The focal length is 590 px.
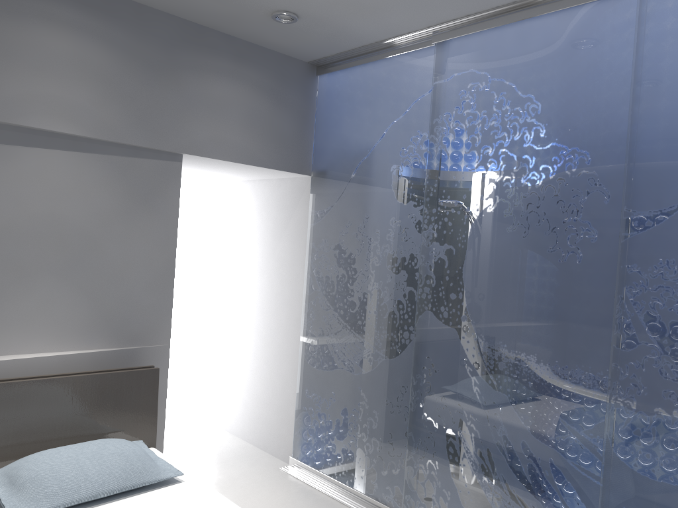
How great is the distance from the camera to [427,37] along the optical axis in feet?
10.7

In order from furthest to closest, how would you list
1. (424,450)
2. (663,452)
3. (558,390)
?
1. (424,450)
2. (558,390)
3. (663,452)

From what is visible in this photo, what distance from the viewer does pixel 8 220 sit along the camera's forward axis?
280 centimetres

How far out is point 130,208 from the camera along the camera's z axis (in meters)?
3.18

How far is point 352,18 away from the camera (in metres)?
3.12

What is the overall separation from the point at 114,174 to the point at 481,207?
1.93 metres

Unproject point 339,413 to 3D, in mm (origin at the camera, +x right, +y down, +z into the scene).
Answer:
(6, 1001, 3675)

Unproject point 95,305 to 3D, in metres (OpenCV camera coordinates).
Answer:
(-1.28, 0.27, 3.09)

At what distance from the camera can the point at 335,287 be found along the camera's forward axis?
3.76 m

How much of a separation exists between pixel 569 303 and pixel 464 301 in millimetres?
554

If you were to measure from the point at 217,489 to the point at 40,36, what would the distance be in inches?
106

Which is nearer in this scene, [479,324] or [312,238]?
[479,324]

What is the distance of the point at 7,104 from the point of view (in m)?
2.71

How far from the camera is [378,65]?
3.55 m

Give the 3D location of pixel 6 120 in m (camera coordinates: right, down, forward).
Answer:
(-1.54, -0.62, 2.71)

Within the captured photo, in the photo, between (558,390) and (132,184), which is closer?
(558,390)

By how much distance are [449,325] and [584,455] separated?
88 cm

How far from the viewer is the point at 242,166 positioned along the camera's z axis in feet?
12.3

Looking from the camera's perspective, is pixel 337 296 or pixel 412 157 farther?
pixel 337 296

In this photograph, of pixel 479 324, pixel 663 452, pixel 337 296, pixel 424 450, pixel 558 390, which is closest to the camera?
pixel 663 452

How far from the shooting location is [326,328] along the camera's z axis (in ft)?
12.5

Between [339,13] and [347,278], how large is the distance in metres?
1.54

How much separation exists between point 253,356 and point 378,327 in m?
1.36
